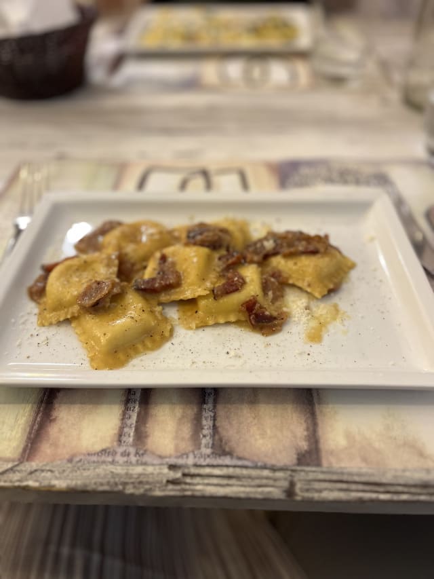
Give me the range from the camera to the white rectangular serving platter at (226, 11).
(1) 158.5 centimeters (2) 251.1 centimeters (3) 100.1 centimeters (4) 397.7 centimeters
3
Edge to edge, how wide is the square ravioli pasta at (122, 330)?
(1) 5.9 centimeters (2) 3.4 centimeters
1
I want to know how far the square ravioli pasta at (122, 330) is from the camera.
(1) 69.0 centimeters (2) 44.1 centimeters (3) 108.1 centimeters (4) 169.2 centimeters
2
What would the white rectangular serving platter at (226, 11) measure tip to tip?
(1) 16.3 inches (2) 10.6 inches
2
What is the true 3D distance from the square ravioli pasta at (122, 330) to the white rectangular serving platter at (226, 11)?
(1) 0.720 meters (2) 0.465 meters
1
